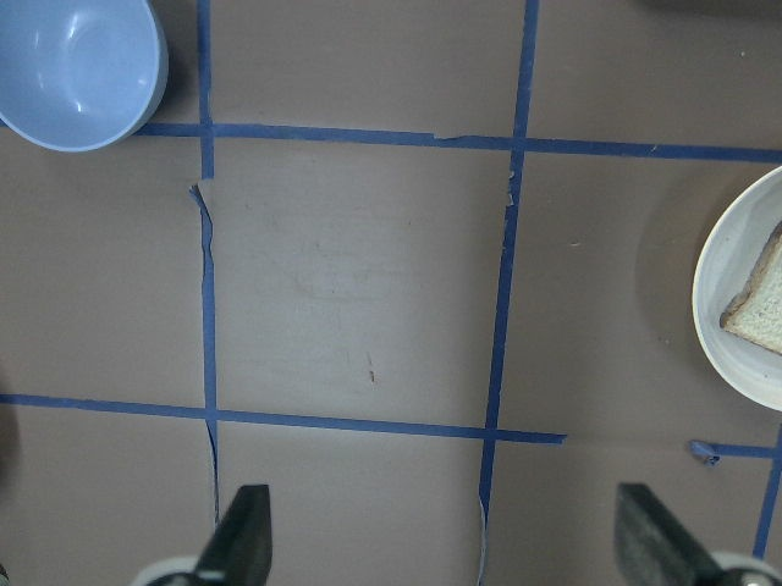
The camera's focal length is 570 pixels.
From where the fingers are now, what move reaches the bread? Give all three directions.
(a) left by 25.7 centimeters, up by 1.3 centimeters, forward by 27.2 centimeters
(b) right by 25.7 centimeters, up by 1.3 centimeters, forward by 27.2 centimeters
b
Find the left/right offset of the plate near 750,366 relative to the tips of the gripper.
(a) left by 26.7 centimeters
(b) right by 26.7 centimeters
b
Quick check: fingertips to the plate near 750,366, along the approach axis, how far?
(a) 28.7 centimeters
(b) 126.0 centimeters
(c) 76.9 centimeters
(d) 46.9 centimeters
a
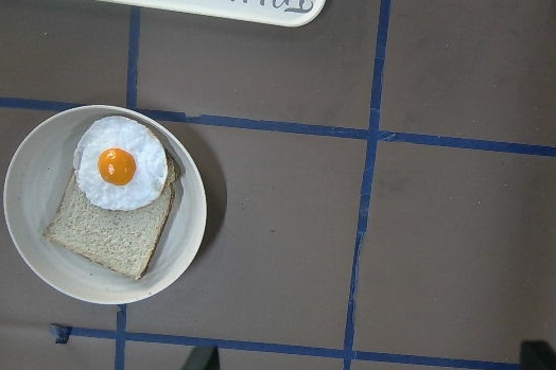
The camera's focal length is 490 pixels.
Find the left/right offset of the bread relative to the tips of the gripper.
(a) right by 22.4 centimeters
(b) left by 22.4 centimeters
b
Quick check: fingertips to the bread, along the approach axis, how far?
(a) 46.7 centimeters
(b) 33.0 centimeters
b
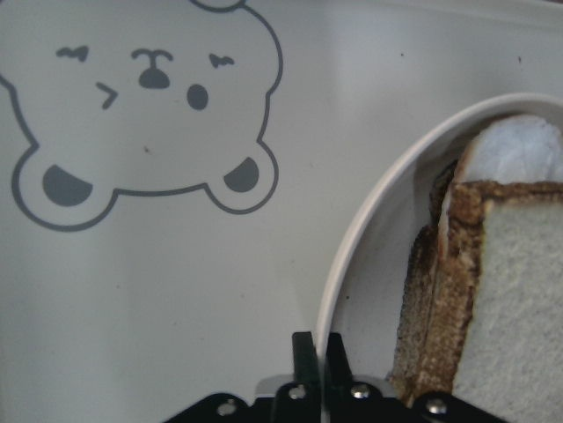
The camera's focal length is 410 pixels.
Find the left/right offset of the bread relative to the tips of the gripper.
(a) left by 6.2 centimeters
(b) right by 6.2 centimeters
b
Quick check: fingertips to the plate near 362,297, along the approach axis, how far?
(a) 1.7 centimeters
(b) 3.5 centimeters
b
